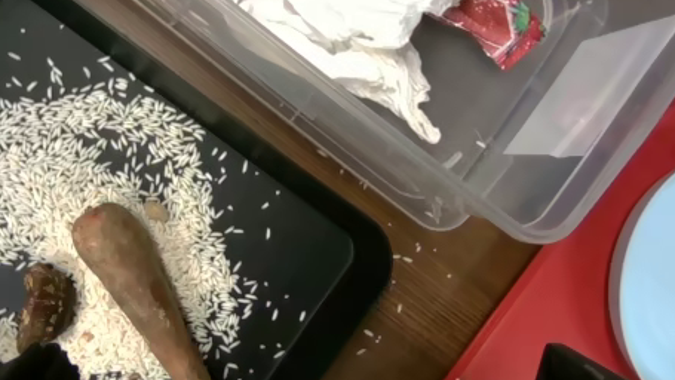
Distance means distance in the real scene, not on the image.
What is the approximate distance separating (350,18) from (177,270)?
165mm

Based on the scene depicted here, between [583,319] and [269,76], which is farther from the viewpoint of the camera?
[583,319]

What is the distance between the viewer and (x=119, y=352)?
0.25 meters

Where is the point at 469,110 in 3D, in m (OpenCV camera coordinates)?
(0.079, -0.048, 0.296)

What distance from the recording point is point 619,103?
0.22 metres

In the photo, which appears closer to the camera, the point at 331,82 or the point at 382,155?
the point at 331,82

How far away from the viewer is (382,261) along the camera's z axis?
27.1 cm

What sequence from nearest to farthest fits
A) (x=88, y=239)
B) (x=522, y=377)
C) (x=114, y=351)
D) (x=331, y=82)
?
(x=331, y=82) < (x=88, y=239) < (x=114, y=351) < (x=522, y=377)

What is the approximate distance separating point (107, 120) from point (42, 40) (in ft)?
0.18

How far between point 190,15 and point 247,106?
0.185ft

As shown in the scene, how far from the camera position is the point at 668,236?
32.7cm

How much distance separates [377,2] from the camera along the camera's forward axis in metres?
0.25

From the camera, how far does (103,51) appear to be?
0.831 feet

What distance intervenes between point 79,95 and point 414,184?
0.637ft

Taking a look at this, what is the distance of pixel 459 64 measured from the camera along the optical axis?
0.29 metres

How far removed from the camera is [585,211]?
19.7 cm

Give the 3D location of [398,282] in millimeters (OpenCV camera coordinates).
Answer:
(36, 56, 293)

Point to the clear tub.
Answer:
(626, 71)
